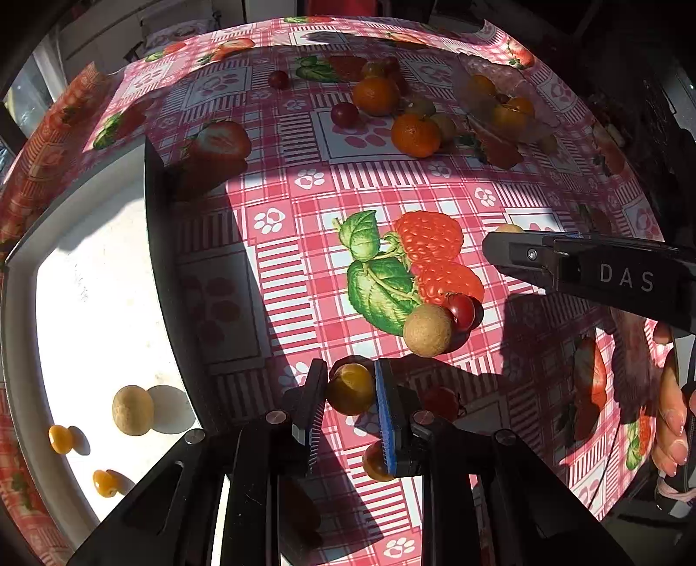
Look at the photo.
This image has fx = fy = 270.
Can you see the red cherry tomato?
yes
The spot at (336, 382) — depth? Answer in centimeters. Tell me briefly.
Around 11.1 centimeters.
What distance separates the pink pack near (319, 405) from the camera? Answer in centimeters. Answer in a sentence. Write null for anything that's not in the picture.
null
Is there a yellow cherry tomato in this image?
yes
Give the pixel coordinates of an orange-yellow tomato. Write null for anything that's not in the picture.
(375, 462)
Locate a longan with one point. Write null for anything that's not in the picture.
(133, 409)
